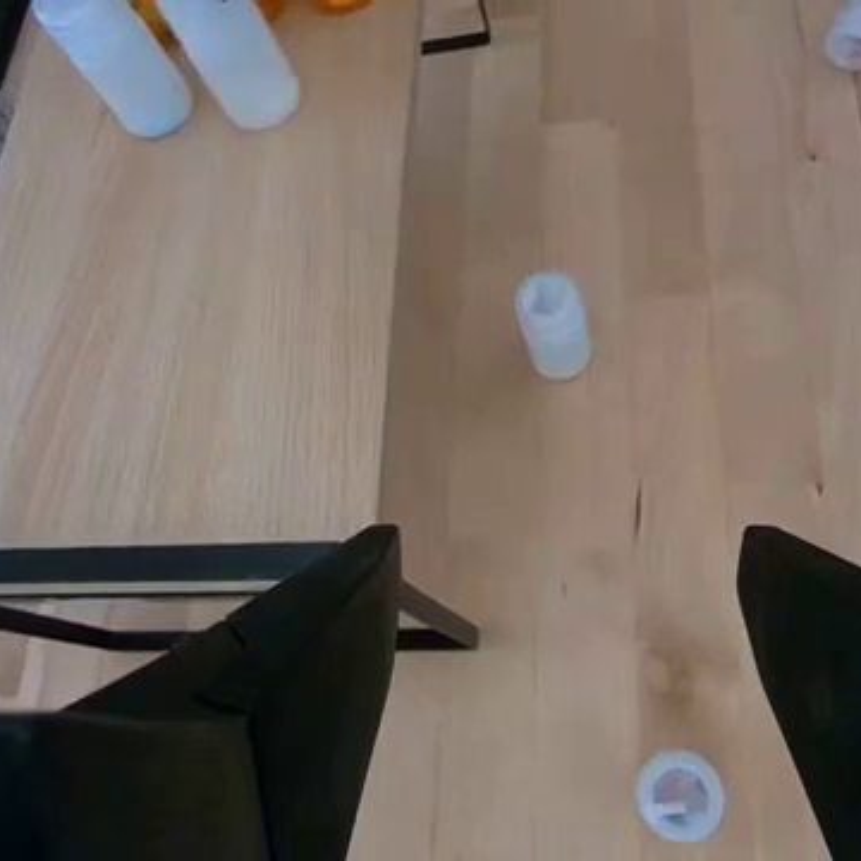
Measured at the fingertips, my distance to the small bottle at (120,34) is 296 millimetres.
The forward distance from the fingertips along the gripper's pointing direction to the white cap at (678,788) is 147 millimetres.
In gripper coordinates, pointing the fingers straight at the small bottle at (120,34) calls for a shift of 155 millimetres to the left and 100 millimetres up.
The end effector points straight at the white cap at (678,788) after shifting 62 millimetres to the right and 182 millimetres down.
